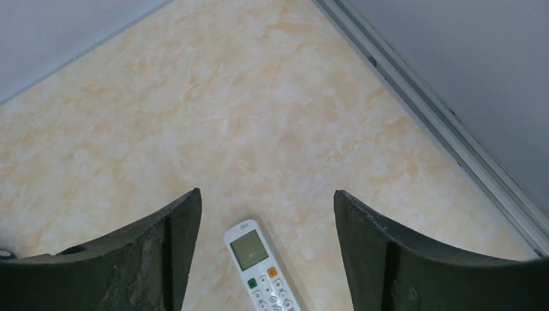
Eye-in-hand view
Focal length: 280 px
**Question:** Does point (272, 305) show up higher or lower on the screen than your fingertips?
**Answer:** lower

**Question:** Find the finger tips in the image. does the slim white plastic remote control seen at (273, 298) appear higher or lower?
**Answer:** lower

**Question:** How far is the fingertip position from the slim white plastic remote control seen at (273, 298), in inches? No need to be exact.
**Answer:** 8

